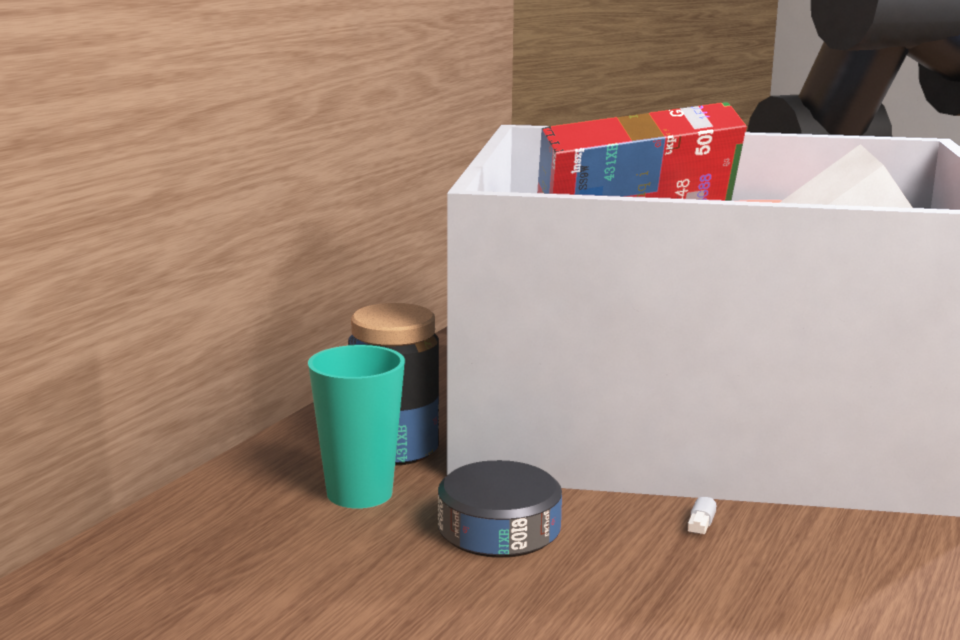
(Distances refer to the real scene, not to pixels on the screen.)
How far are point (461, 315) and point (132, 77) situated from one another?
1.819 feet

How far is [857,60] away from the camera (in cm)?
119.8

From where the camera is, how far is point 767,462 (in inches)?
34.30

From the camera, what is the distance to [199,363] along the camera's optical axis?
1.40 m

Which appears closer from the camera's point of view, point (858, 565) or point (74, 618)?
point (74, 618)

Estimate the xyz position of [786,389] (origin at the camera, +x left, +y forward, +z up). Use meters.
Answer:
(-0.216, 0.852, -0.049)

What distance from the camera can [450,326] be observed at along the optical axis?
87.4cm

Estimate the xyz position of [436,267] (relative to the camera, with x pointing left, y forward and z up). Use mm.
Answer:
(67, 1862, 81)

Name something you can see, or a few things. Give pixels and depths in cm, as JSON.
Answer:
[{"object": "can", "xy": [499, 508], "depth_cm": 79.3}, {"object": "cup", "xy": [357, 421], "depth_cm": 83.8}]

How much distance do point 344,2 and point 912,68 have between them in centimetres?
356.8

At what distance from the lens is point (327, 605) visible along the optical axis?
29.31 inches

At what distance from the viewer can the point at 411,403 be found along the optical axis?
3.004 feet

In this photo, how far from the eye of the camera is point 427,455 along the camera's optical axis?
0.94 m

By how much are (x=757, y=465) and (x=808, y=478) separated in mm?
37

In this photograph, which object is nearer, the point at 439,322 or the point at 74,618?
the point at 74,618

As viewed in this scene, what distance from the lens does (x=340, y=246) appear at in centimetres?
161.8

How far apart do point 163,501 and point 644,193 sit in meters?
0.43

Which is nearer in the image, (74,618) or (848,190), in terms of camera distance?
(74,618)
